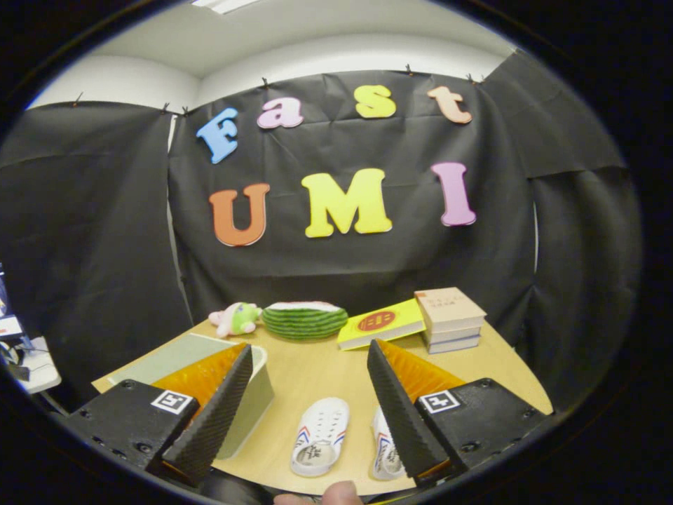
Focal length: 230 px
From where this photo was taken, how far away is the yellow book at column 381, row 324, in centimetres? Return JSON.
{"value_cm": 67.0}
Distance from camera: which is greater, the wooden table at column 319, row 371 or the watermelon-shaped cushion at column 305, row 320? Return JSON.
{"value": "watermelon-shaped cushion"}
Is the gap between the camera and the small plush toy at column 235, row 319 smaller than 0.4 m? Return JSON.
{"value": false}
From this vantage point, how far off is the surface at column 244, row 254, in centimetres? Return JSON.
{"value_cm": 105.9}
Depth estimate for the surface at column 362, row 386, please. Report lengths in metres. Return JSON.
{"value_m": 0.467}
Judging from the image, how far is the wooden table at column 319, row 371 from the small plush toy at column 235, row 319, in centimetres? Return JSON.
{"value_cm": 39.4}
